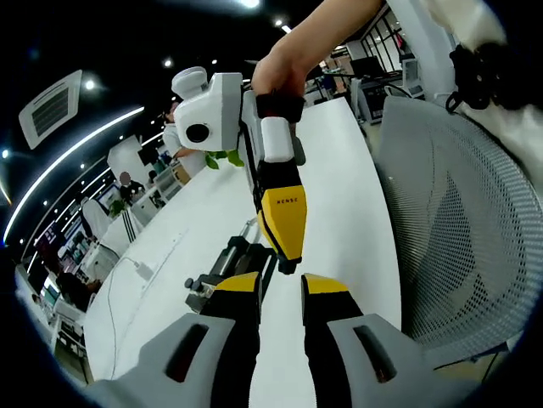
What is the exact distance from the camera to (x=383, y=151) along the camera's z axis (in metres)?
0.333

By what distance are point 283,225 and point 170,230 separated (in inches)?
26.46

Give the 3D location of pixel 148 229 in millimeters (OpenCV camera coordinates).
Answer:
(-740, 176, 821)

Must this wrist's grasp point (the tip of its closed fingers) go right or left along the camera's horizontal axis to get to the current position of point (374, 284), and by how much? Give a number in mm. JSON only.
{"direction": "right", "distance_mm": 113}

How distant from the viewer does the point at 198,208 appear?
66.5 centimetres

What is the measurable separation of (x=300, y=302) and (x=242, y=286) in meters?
0.152

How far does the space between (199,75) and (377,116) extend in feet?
9.617

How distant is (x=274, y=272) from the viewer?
0.866 ft

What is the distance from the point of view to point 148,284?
0.376 m

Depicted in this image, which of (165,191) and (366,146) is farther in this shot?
(165,191)

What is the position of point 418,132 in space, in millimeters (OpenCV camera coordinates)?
(220, -103, 203)

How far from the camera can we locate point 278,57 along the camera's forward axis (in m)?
0.135

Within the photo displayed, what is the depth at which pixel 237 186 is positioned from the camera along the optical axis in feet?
2.131

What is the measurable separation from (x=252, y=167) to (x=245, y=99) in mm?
63

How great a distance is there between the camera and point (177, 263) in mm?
404

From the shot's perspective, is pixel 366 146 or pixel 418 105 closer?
pixel 418 105

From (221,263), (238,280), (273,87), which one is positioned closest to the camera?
(238,280)

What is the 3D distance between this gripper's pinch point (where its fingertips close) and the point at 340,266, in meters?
0.138

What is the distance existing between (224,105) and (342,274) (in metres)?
0.232

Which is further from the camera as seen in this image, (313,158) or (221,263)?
(313,158)

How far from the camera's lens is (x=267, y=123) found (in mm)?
113

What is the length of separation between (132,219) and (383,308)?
4.327ft

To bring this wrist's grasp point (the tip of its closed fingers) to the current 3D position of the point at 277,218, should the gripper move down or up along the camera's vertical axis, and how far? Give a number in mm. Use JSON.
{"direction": "up", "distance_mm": 46}

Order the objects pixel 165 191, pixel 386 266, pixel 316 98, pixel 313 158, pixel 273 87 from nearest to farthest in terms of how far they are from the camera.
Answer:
1. pixel 273 87
2. pixel 386 266
3. pixel 313 158
4. pixel 165 191
5. pixel 316 98

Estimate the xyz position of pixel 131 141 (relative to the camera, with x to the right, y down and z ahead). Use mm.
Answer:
(-4418, -1715, 3916)

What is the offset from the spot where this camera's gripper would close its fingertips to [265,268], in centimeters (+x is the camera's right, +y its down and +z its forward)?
(-2.4, 5.6, 16.2)

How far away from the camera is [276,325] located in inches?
7.35
